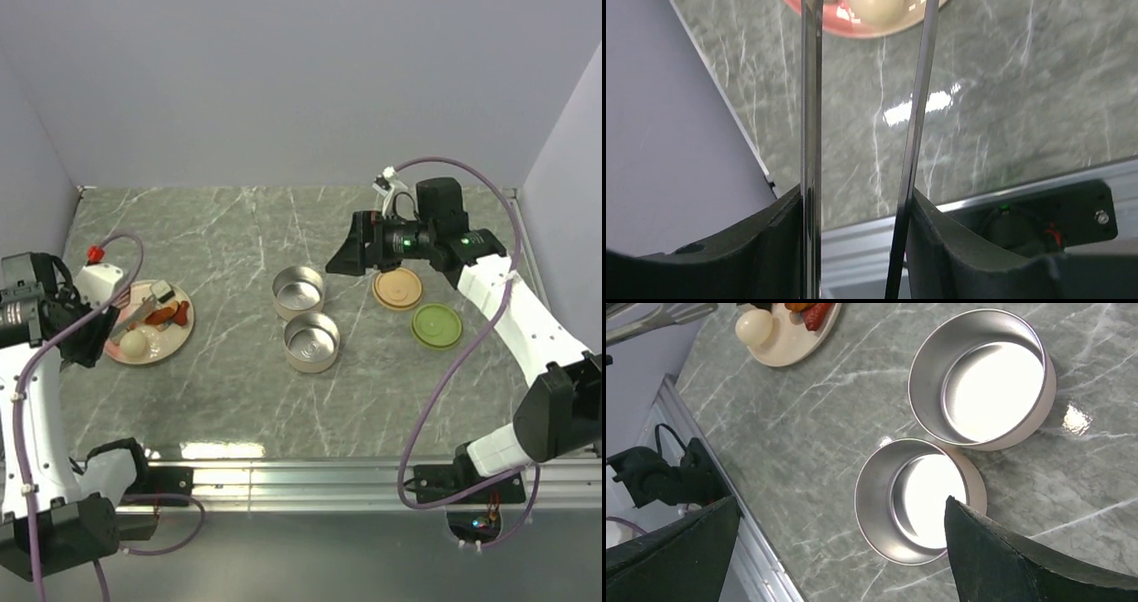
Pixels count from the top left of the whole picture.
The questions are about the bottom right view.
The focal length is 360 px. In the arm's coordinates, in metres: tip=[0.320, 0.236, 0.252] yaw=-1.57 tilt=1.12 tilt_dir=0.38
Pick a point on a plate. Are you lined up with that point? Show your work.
Plate: at (786, 349)
Where the gripper would land if it went straight down: (1003, 504)
Error right in the image: about -0.292 m
Error up in the image: about 0.224 m
Image right, in the arm's axes = (cos(yaw), sin(yaw)) = (cos(-1.57), sin(-1.57)) = (0.001, -1.000)
Image up, in the arm's axes = (-sin(yaw), cos(yaw)) = (1.000, 0.001)
Move = error right * image right + error up * image up = -0.292 * (0.001, -1.000) + 0.224 * (1.000, 0.001) = (0.224, 0.292) m
Target = tip + move = (0.320, 0.236) + (0.224, 0.292) = (0.544, 0.528) m
Length of the move = sqrt(0.224^2 + 0.292^2) = 0.368 m
Lined up (within 0.02 m)? 0.368 >= 0.02, so no
